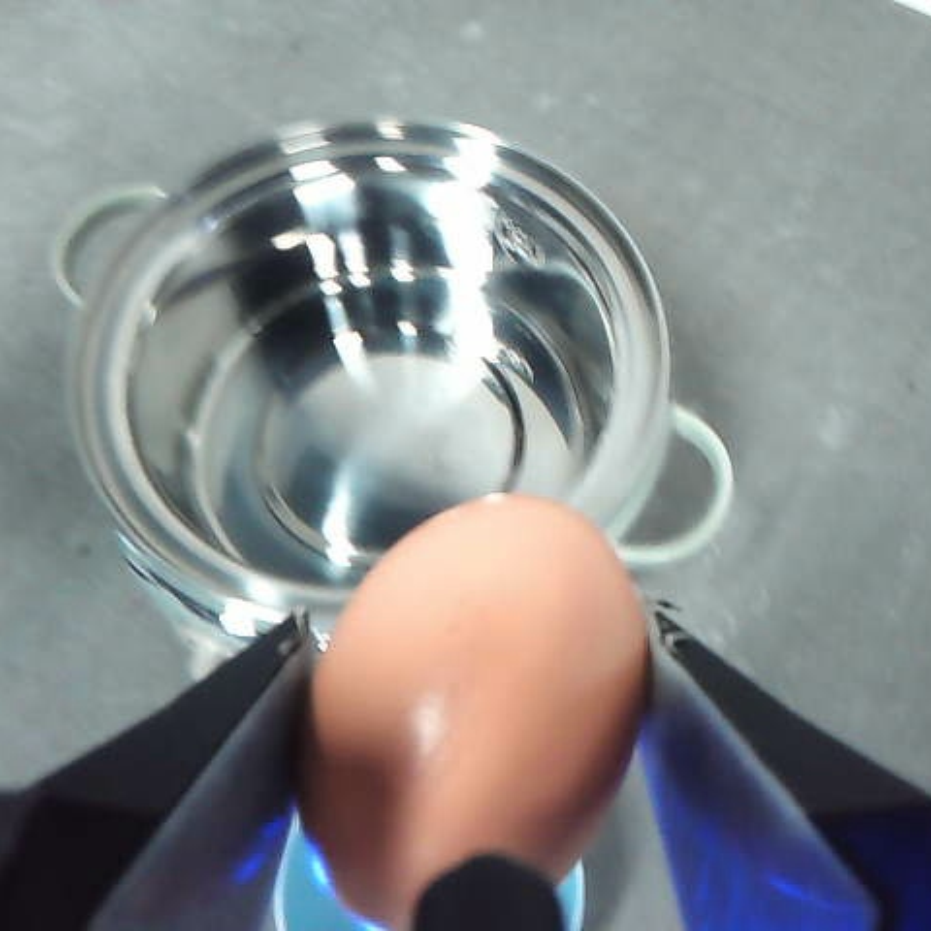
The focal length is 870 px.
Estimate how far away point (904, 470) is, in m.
0.47
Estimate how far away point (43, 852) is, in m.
0.06
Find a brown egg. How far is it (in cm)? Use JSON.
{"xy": [483, 670], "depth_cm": 10.0}
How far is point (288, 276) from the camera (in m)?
0.42
